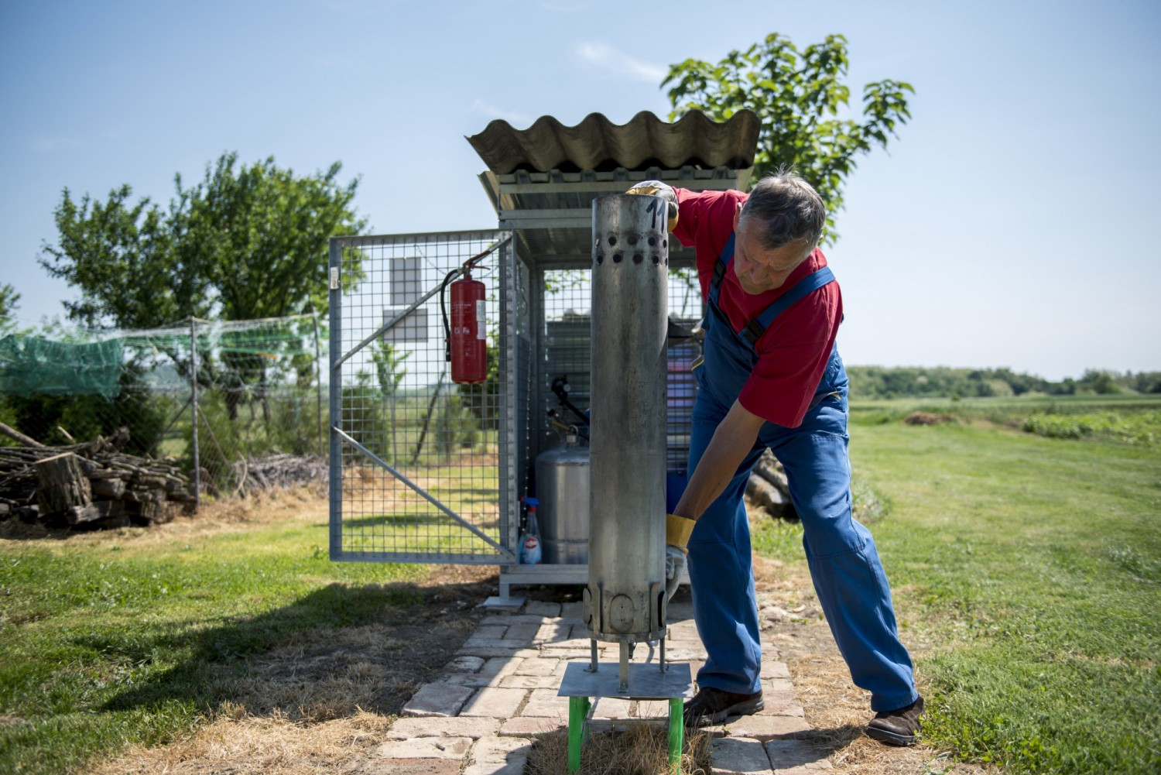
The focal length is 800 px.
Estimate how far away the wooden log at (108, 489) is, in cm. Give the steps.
Edge pixels: (91, 487), (125, 487)
Real size ~ 33.2 cm
Size in the image = 125 - 91 = 34 px
Depth = focal length * real size / size in the image = 800 * 33.2 / 34 = 781.2 cm
